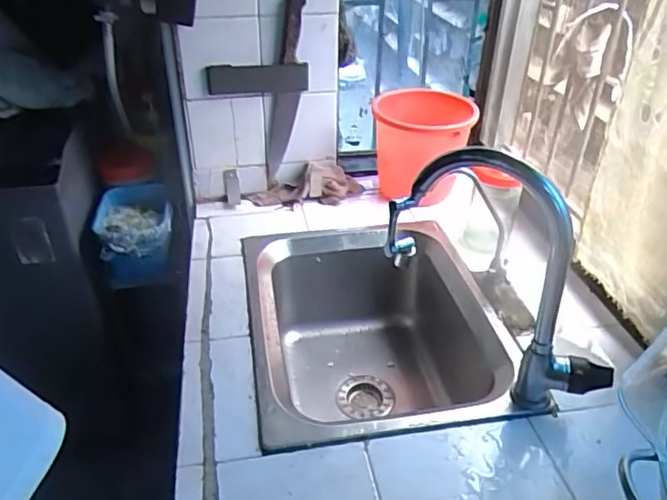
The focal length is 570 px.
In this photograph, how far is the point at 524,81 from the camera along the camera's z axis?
1.243 m

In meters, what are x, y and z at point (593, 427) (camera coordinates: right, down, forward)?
(0.341, 0.233, 0.753)

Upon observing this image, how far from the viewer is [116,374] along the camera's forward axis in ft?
4.271

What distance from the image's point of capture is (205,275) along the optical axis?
1.020 metres

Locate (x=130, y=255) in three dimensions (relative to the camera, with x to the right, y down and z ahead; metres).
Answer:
(-0.411, 0.012, 1.146)

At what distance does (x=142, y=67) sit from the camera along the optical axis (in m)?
1.246

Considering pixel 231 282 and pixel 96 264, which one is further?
pixel 96 264

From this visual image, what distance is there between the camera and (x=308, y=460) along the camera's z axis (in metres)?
0.704

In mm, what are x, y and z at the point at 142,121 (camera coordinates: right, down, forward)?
(-465, -313, 1382)

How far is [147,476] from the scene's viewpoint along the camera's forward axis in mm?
1393

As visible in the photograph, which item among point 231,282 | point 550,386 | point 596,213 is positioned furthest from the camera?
point 231,282

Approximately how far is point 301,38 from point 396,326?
1.956 ft

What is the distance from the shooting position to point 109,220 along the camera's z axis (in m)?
1.198

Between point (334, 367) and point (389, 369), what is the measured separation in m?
0.107

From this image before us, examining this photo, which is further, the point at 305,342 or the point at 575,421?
the point at 305,342

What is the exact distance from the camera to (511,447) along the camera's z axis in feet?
2.396

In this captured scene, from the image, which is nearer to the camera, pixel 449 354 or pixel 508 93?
pixel 449 354

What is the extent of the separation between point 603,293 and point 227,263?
63.0 cm

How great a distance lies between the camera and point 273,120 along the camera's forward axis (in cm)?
113.9

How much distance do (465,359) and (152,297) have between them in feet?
2.227

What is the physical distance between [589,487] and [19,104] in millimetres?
1230

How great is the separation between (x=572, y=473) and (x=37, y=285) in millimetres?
1033

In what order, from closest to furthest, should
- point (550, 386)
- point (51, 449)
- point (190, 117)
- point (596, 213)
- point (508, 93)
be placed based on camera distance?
point (51, 449) < point (550, 386) < point (596, 213) < point (190, 117) < point (508, 93)
